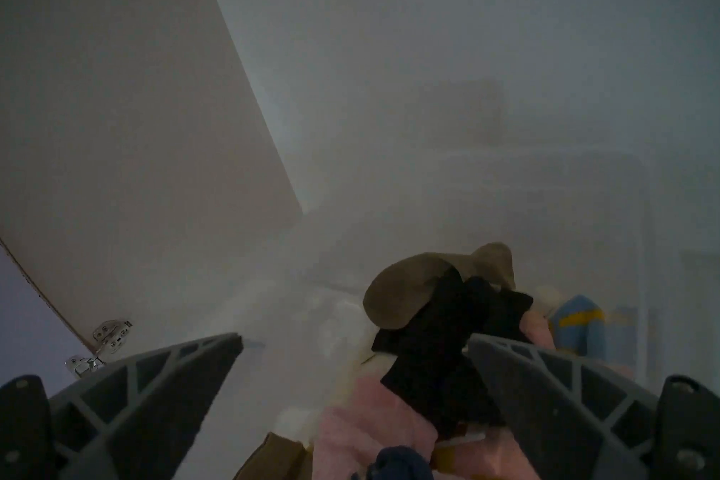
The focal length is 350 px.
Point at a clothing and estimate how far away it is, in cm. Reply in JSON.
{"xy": [401, 288], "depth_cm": 40.4}
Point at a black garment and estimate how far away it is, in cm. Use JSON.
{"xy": [432, 377], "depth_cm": 28.2}
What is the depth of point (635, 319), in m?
0.379
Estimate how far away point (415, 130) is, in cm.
56.5
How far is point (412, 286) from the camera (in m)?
0.401
